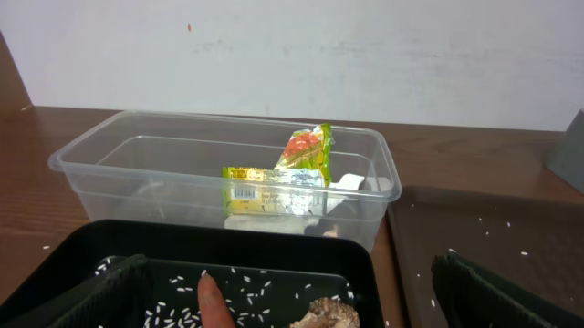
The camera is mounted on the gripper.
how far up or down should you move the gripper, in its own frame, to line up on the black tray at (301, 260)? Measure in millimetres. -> 135 millimetres down
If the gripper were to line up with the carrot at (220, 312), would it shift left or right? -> left
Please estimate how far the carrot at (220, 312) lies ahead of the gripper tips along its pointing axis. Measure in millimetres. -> approx. 85 millimetres
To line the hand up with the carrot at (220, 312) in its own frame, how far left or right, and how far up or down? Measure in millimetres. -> 58 millimetres left, then 133 millimetres down
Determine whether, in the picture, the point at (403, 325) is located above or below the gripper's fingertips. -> below
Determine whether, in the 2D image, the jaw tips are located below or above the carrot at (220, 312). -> above
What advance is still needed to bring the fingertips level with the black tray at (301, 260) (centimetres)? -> approx. 14.4 centimetres
